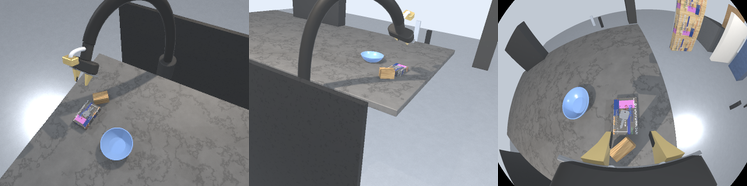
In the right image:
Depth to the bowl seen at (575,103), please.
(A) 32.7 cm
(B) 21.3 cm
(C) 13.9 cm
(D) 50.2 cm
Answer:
(A)
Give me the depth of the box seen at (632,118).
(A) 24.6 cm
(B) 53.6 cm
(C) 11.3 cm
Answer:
(A)
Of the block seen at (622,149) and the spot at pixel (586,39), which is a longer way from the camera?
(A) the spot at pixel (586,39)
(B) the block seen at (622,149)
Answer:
(A)
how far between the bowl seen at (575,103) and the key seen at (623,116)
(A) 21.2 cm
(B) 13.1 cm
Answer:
(A)
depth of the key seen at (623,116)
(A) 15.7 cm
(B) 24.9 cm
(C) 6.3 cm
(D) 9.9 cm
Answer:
(B)
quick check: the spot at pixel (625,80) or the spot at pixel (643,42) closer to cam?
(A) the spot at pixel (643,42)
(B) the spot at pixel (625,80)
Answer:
(B)
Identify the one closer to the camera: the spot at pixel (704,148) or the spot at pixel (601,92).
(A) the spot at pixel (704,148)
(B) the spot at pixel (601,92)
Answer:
(B)
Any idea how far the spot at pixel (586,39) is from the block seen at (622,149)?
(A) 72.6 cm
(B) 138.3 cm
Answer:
(A)
